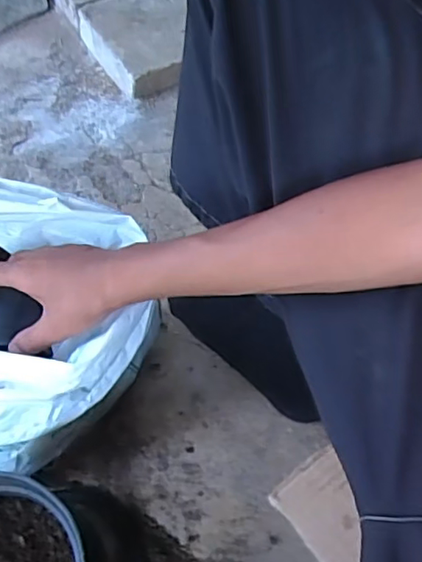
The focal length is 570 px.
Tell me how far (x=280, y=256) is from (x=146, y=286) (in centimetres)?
10.7

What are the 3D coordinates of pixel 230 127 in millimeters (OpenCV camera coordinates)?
(14, -116, 429)

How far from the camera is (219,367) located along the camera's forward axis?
68.4cm

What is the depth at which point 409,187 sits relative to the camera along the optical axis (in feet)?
1.173

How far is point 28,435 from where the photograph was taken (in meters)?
0.472

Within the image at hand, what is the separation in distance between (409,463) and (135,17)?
0.819 metres

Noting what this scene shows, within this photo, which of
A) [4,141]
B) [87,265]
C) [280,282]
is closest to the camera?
[280,282]

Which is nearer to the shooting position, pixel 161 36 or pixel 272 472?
pixel 272 472

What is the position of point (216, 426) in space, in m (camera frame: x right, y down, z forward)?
(0.004, 0.160, 0.654)

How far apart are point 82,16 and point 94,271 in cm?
64.7

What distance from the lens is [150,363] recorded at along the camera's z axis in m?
0.687

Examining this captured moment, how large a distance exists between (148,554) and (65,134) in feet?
1.897

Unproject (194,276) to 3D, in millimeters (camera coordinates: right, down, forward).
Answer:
(-13, -4, 422)

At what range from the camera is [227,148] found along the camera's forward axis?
452 mm

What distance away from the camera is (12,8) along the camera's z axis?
0.937 m

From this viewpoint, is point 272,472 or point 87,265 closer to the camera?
point 87,265

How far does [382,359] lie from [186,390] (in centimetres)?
31.7

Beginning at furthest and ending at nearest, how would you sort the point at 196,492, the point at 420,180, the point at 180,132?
the point at 196,492, the point at 180,132, the point at 420,180

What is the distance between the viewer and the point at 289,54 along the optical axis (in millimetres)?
383

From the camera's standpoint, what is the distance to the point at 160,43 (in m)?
0.888

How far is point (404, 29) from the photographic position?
0.372m

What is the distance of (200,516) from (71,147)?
1.723 feet

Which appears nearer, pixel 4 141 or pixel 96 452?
pixel 96 452
